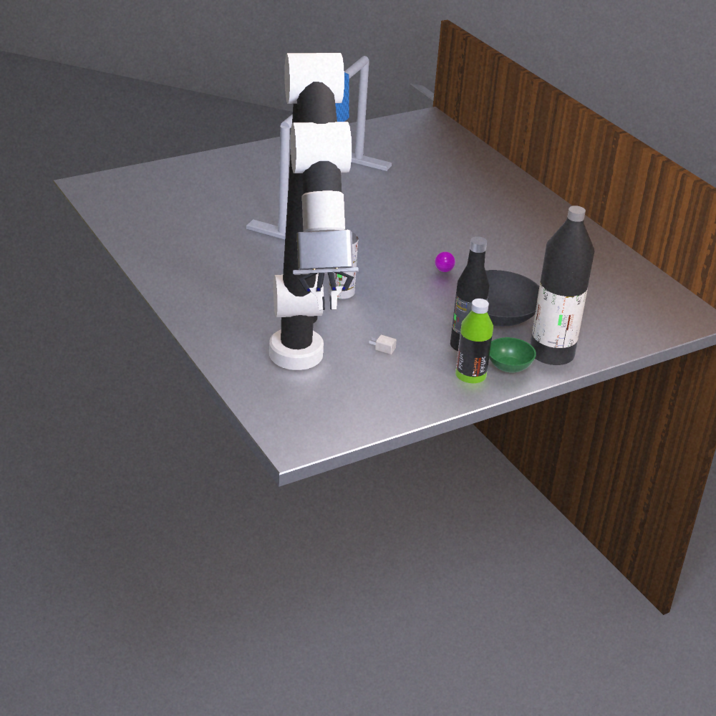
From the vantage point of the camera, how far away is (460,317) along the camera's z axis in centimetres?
241.1

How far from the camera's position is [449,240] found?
2.80m

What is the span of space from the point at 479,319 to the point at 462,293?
9.5cm

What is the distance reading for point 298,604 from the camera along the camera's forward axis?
3.01m

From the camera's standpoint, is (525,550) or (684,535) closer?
(684,535)

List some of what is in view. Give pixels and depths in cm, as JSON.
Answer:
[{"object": "plug", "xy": [384, 344], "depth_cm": 242.2}, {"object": "bowl", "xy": [511, 354], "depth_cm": 244.2}]

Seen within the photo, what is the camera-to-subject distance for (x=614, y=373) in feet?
8.05

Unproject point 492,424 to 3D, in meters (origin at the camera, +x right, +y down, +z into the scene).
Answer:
(0.371, 0.184, 3.518)

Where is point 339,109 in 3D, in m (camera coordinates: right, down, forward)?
(-0.040, -0.551, 2.835)

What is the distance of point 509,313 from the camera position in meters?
2.56

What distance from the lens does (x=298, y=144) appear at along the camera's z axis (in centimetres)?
190.6

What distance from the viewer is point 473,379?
93.14 inches

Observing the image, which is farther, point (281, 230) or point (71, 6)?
point (71, 6)

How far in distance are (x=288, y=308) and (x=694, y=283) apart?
0.91 meters

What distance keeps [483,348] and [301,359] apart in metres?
0.34

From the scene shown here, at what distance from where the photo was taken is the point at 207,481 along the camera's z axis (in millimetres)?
3350

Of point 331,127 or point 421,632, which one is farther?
point 421,632

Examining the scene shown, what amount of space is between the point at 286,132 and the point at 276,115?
8.648ft
